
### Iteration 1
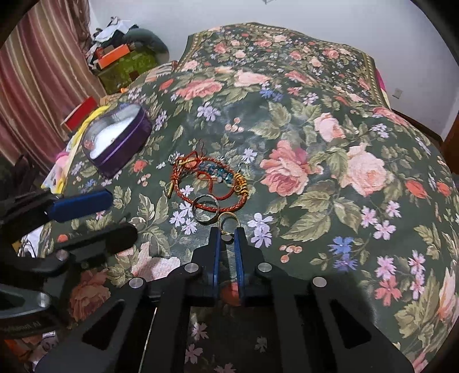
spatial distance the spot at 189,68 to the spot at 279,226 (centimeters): 51.3

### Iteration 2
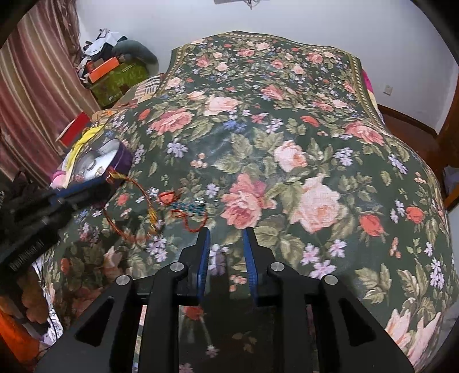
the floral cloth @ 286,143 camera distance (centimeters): 17.2
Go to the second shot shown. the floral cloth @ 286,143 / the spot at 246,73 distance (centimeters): 37.0
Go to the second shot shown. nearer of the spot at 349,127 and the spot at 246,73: spot at 349,127
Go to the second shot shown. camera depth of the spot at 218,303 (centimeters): 11.3
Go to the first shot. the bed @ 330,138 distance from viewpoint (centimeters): 14.1
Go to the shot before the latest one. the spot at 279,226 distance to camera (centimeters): 11.9
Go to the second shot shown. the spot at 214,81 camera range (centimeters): 47.0
